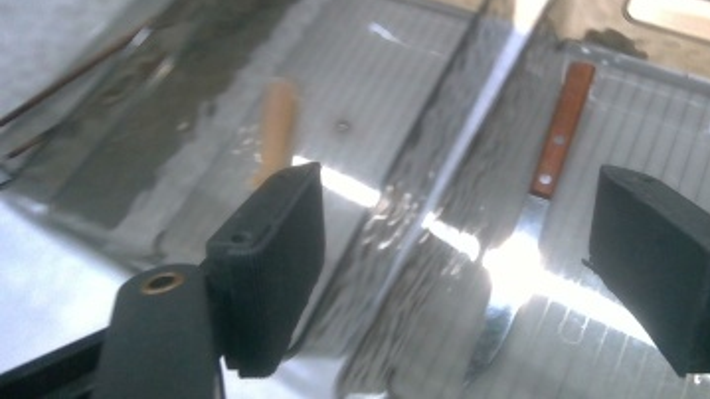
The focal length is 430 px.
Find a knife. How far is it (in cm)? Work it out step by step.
Position in the image: (511, 261)
Endpoints: (478, 375), (567, 68)
Size in the image = √((567 − 478)² + (375 − 68)²) = 320 px
Physical size ≈ 19.5 cm
Distance = focal length × physical size / size in the image = 430 × 19.5 / 320 = 26.2 cm
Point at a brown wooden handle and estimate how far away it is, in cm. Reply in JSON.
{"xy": [580, 70], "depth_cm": 27.7}
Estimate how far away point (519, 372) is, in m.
0.219
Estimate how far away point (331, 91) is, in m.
0.309
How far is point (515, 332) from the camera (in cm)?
22.7
